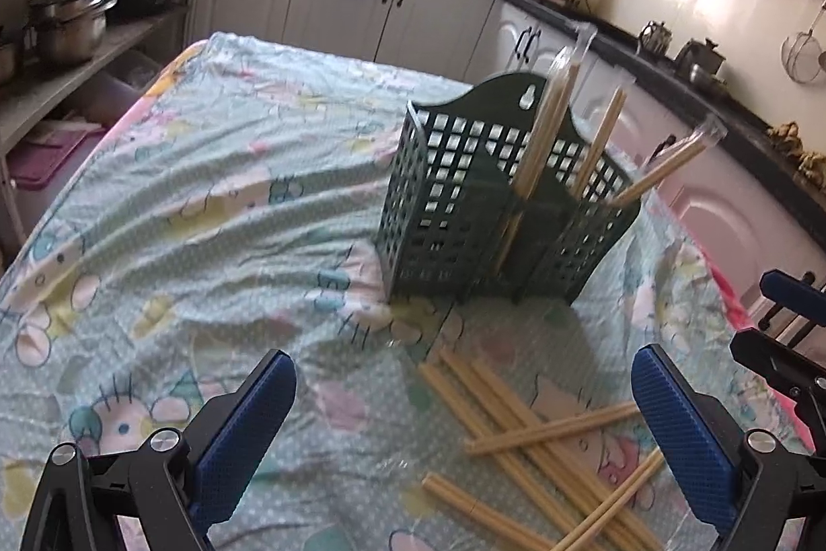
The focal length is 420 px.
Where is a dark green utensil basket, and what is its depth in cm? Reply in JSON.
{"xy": [448, 207], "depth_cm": 25.2}
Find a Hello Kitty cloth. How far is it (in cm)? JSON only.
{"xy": [209, 237], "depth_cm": 26.7}
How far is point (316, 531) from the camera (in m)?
0.159
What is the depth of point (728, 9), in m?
1.061
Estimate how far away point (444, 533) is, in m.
0.179
